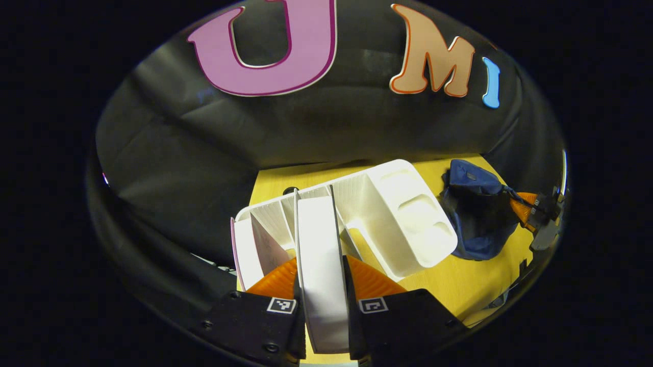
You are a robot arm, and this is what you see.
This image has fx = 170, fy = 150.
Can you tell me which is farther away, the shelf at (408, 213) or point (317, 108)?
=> point (317, 108)
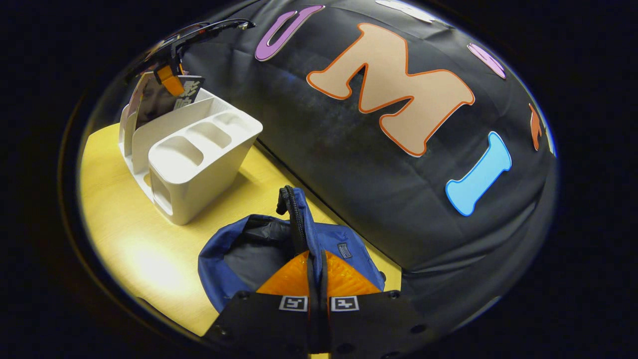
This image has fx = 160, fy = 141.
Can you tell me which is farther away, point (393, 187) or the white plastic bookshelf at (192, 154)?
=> point (393, 187)
